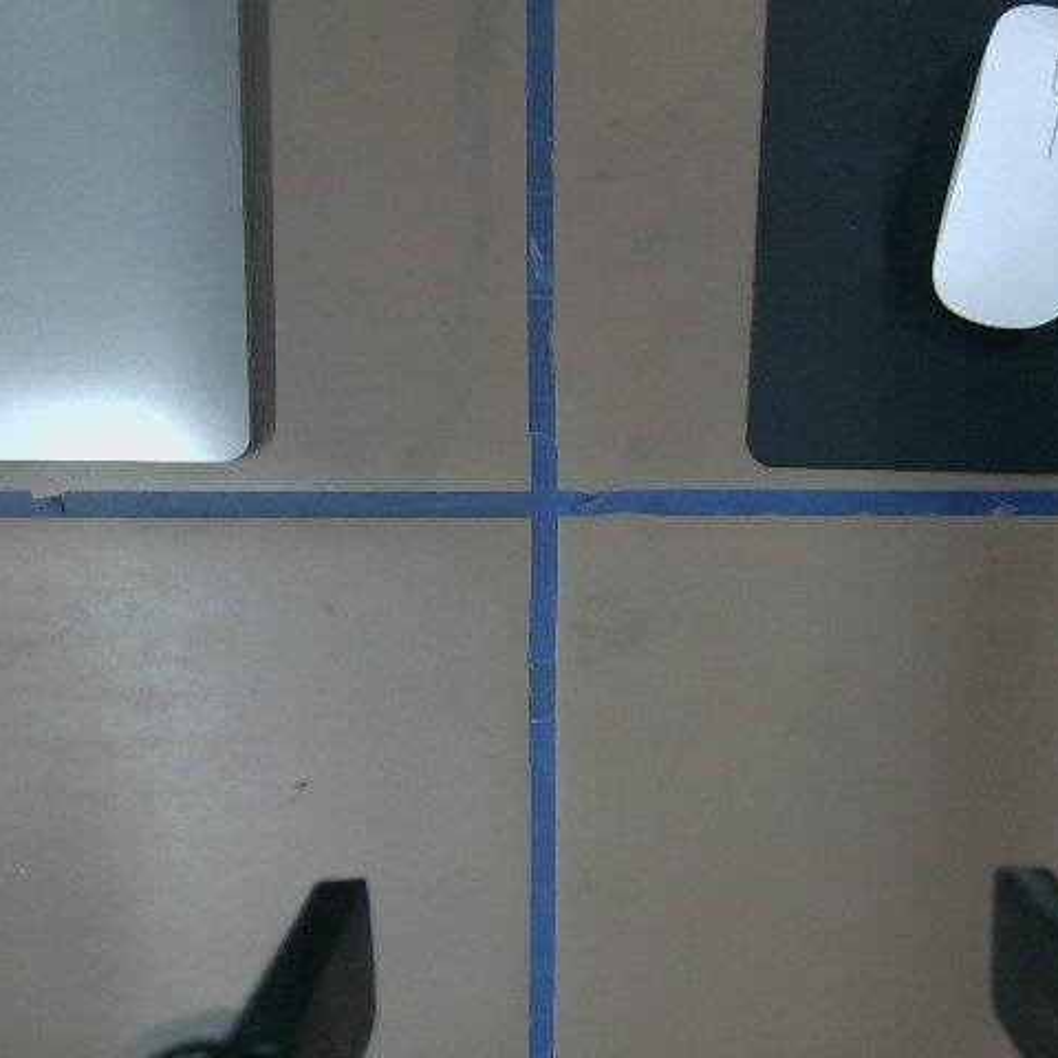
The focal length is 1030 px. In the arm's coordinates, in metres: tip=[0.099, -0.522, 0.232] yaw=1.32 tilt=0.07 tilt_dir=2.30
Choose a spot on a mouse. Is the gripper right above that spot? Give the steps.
Mouse: pixel (1043, 148)
Going straight down, the gripper lands at: (610, 644)
Offset right in the image: about 0.155 m
Offset up in the image: about 0.177 m
Image right, in the arm's axes = (cos(yaw), sin(yaw)) = (cos(1.32), sin(1.32)) = (0.248, 0.969)
Image up, in the arm's axes = (-sin(yaw), cos(yaw)) = (-0.969, 0.248)
Move = offset right * image right + offset up * image up = 0.155 * (0.248, 0.969) + 0.177 * (-0.969, 0.248) = (-0.133, 0.194) m
Target = tip + move = (0.099, -0.522) + (-0.133, 0.194) = (-0.034, -0.328) m
Distance to move = sqrt((-0.133)^2 + 0.194^2) = 0.235 m
Lined up (within 0.02 m)? 0.235 >= 0.02, so no
